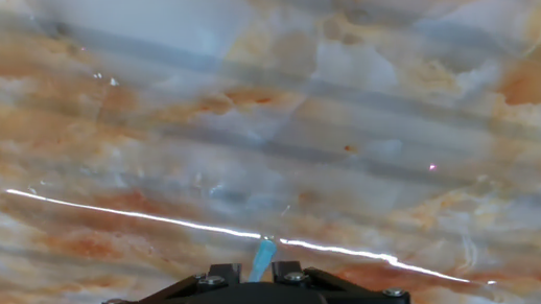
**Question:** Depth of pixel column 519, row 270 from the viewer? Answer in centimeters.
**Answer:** 31.2 cm, roughly.

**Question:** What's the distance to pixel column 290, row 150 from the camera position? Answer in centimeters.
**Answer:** It's about 24.6 cm away.

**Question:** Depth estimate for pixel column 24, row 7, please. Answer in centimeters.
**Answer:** Depth: 19.6 cm.

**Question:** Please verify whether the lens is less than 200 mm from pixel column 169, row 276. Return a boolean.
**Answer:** False

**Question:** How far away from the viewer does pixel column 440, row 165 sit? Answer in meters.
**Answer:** Looks like 0.254 m.

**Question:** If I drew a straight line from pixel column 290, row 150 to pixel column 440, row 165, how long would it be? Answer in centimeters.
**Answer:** 8.0 cm or so.

